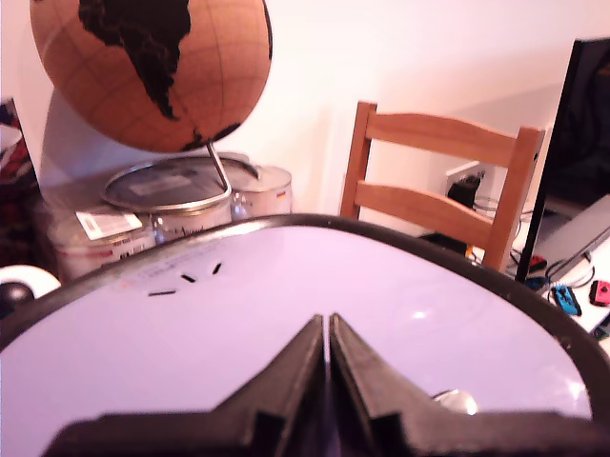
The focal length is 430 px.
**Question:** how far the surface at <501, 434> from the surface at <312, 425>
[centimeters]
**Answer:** ~5.8 centimeters

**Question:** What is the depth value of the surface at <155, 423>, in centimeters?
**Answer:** ~5.7 centimeters

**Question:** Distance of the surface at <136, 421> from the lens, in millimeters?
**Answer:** ~58 millimeters

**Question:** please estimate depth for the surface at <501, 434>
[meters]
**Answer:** ~0.053 meters

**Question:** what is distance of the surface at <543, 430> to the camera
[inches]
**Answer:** ~2.1 inches

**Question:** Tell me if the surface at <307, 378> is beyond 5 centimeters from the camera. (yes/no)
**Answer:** yes

